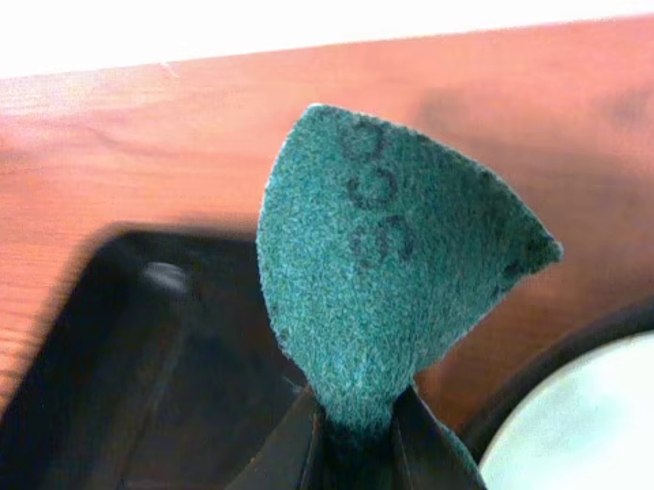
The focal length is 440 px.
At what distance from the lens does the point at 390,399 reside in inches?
3.01

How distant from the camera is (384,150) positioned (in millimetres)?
83

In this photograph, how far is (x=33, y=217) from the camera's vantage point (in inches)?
13.79

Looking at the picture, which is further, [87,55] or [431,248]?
[87,55]

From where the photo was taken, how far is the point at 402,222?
0.078 metres

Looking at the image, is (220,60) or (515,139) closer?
(515,139)

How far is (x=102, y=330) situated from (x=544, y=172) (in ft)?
0.851

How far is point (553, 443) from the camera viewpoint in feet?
0.546

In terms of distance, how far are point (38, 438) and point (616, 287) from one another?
11.30 inches

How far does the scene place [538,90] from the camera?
0.846 feet

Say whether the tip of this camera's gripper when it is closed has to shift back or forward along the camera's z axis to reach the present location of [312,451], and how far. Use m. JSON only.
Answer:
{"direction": "back", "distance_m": 0.028}

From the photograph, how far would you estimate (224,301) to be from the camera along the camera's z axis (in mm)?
253

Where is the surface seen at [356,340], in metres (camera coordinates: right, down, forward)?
(0.005, 0.016, 0.075)

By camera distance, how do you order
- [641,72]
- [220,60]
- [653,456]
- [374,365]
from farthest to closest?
1. [220,60]
2. [641,72]
3. [653,456]
4. [374,365]

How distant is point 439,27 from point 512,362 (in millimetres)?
243

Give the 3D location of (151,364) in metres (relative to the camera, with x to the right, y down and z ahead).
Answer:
(-0.096, 0.065, 0.249)

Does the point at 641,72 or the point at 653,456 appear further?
the point at 641,72

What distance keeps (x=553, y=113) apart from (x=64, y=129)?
0.391 meters

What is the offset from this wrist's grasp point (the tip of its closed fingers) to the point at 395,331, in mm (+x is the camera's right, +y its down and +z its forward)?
(6, -19, -20)

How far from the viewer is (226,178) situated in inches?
11.98

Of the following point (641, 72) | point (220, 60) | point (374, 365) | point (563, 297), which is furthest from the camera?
point (220, 60)

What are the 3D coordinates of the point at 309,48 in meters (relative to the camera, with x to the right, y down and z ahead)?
(-0.013, -0.154, 0.348)

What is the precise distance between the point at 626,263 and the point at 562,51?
150 millimetres

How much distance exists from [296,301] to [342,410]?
0.067 ft

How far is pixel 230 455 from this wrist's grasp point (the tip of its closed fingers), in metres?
0.141

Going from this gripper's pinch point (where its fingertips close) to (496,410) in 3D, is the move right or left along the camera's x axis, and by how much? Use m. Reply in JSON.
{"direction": "right", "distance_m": 0.066}

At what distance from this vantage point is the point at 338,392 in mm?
76
